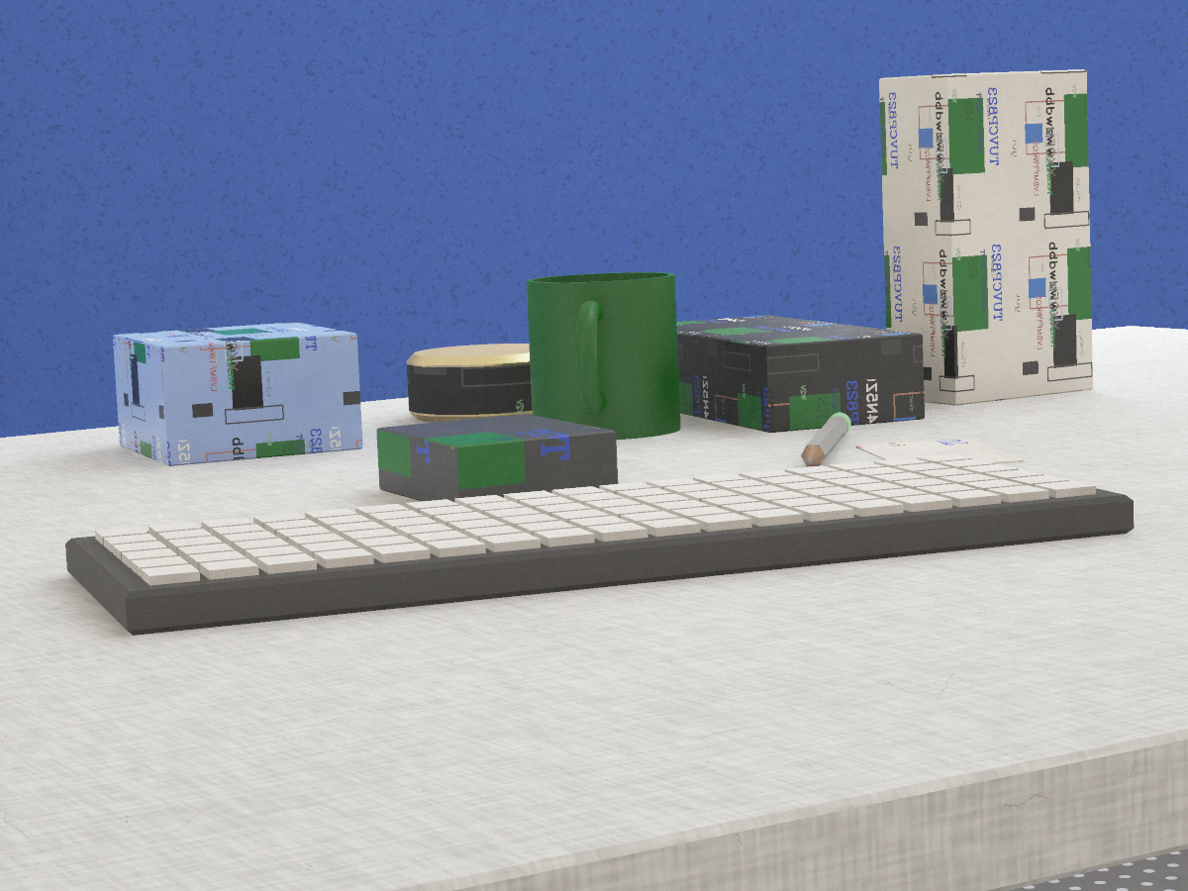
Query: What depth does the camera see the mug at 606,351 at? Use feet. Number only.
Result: 4.2
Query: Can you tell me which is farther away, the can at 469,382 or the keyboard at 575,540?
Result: can
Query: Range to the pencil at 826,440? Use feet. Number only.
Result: 3.9
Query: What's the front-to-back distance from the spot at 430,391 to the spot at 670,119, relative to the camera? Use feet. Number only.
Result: 11.6
